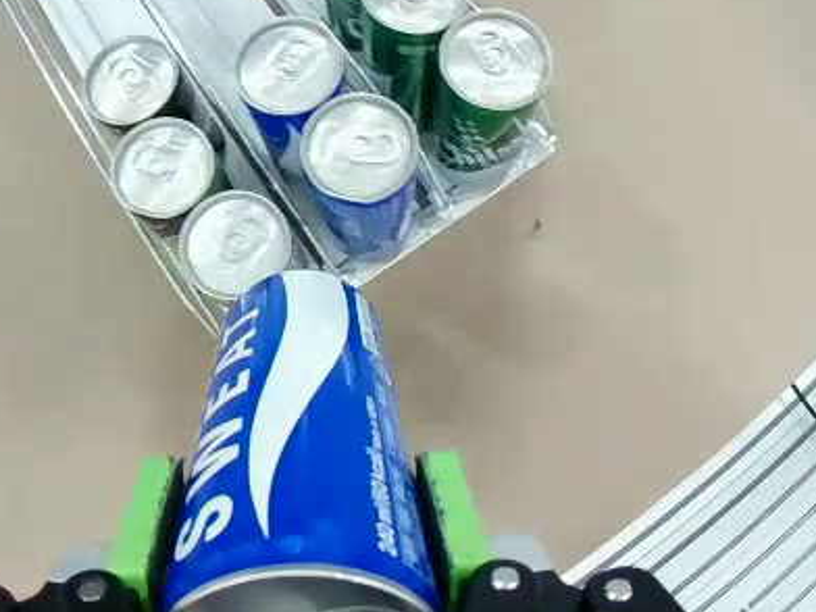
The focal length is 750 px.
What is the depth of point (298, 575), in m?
0.101
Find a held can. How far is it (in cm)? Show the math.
Position in the image: (296, 473)
Edge pixels: (183, 497), (418, 509)
Apparent span = √((418 − 183)² + (509 − 497)²) = 235 px
Physical span ≈ 4.2 cm
Distance from the camera = focal length × physical span ÷ apparent span = 750 × 4.2 ÷ 235 = 13.4 cm
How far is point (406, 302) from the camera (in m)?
0.454
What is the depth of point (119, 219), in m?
0.489
